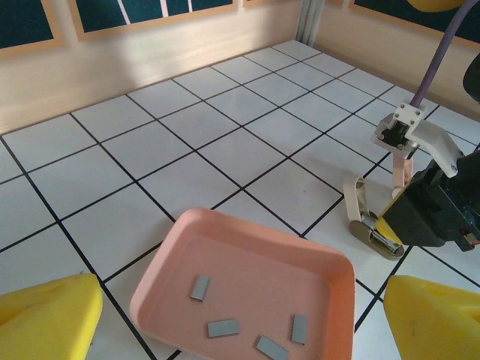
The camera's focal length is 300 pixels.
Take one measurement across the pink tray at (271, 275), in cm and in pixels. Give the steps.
True span ≈ 18.4 cm
Opposite edges: (149, 266), (352, 329)
Span in pixels = sqrt((352 - 149)^2 + (329 - 266)^2) = 213 px
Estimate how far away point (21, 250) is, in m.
0.309
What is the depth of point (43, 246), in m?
0.315
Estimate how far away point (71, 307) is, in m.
0.079
